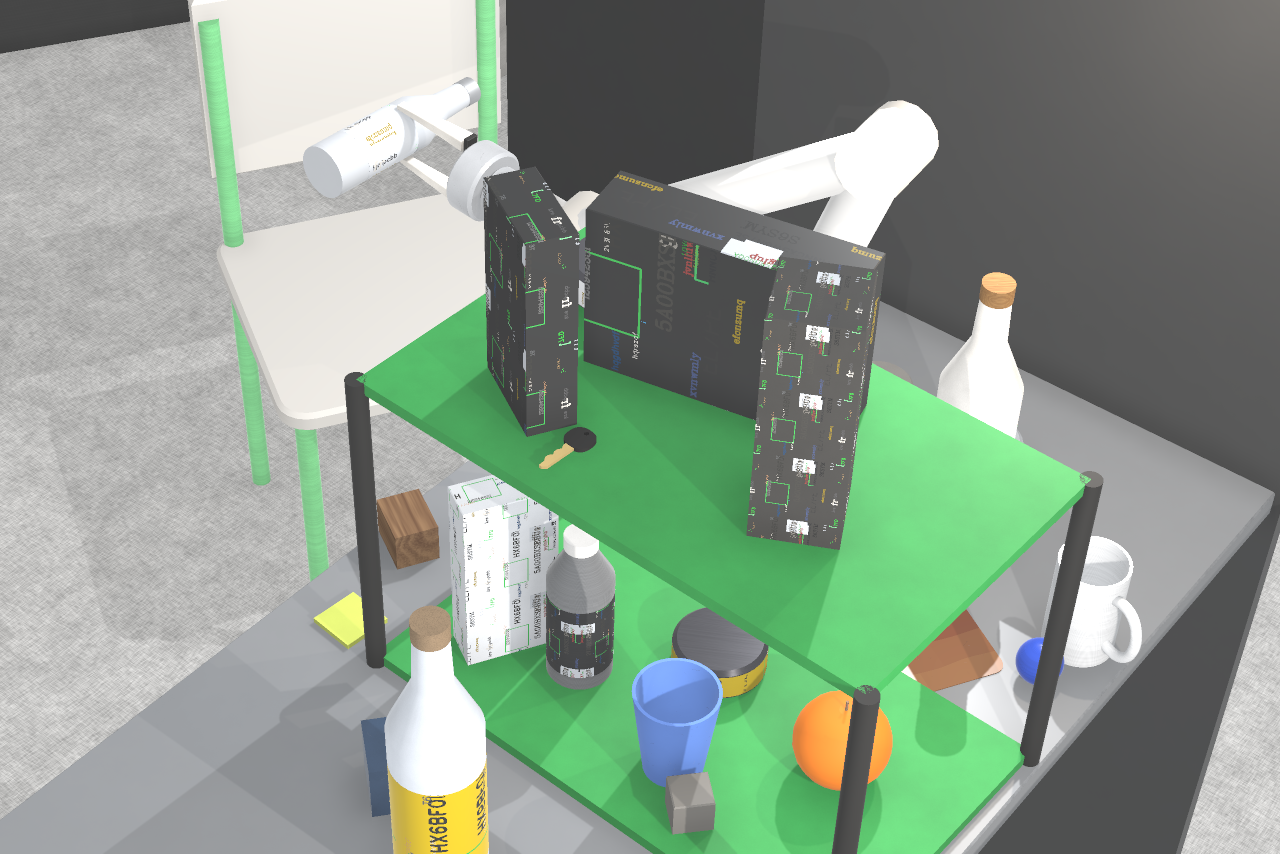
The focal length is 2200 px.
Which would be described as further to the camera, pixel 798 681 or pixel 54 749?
pixel 54 749

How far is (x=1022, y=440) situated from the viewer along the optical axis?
2.157m

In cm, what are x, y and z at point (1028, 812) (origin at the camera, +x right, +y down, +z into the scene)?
(46.9, 46.6, 265.6)

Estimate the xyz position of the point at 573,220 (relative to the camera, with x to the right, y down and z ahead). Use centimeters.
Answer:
(-6.9, -21.3, 226.9)

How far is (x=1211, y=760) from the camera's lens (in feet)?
10.004

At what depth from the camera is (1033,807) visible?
8.679 ft

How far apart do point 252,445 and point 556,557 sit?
157.9 centimetres

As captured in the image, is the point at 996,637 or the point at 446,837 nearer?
the point at 446,837

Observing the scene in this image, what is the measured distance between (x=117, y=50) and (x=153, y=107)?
0.224 m

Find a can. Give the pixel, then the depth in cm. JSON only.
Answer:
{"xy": [721, 650], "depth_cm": 191.6}

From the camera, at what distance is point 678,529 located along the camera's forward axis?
162.3 centimetres

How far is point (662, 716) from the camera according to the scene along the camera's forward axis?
1.861 metres

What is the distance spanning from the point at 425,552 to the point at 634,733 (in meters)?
0.289

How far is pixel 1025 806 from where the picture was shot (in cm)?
265.4

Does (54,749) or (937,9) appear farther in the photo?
(54,749)

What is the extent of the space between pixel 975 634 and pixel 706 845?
1.168ft

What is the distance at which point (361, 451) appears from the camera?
1.779m

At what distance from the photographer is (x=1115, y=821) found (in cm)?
256.3
